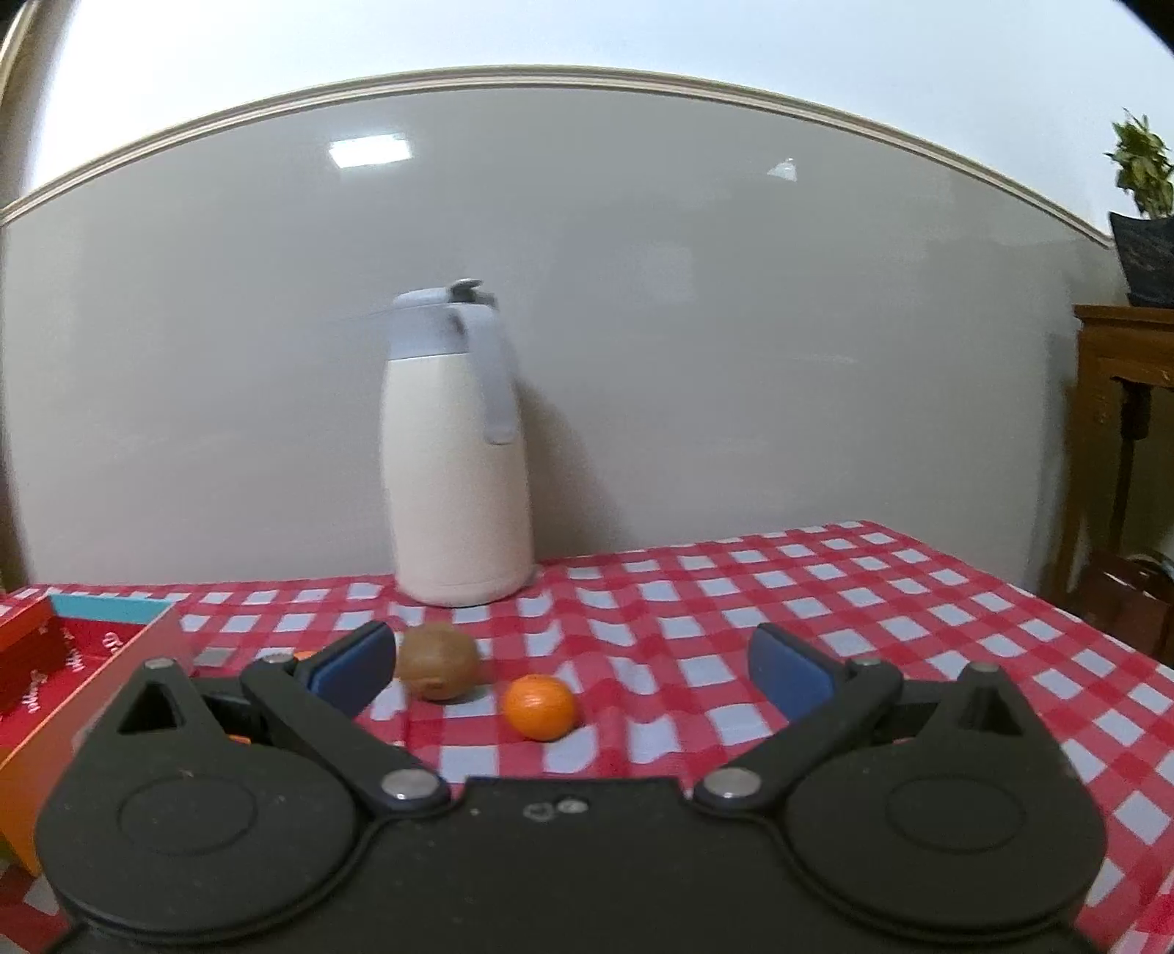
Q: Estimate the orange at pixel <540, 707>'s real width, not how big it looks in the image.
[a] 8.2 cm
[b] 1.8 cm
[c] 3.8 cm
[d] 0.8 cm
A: c
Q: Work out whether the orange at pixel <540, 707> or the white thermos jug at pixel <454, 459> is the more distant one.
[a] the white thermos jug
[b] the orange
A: a
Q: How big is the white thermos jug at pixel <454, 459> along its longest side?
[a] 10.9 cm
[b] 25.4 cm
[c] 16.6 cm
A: b
